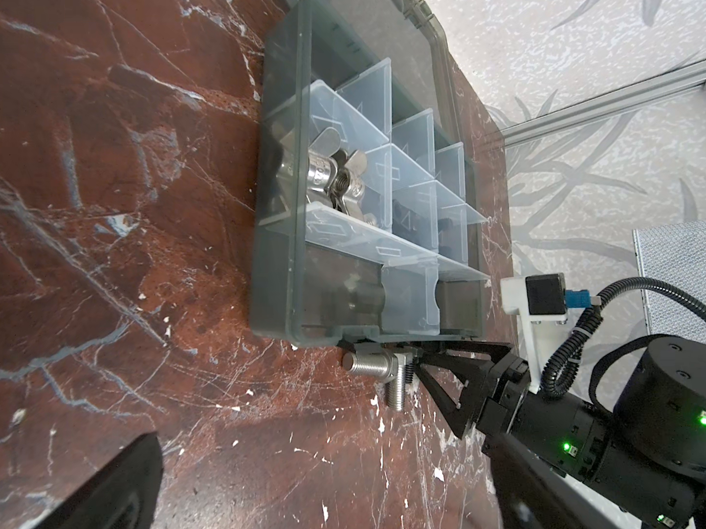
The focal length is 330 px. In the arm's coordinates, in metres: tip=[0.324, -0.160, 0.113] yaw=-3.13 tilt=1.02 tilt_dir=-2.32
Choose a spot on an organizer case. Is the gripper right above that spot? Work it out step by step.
Organizer case: at (275, 239)
Spot straight below the gripper: (167, 408)
Gap right in the image: about 0.037 m
Gap up in the image: about 0.082 m
Image right, in the arm's axes = (cos(yaw), sin(yaw)) = (cos(-3.13), sin(-3.13)) = (-1.000, -0.012)
Image up, in the arm's axes = (-sin(yaw), cos(yaw)) = (0.012, -1.000)
Move = gap right * image right + gap up * image up = 0.037 * (-1.000, -0.012) + 0.082 * (0.012, -1.000) = (-0.036, -0.082) m
Goal = tip + move = (0.324, -0.160) + (-0.036, -0.082) = (0.288, -0.242) m
Length of the move = sqrt((-0.036)^2 + (-0.082)^2) = 0.090 m
Lined up (within 0.02 m)? 0.090 >= 0.02, so no
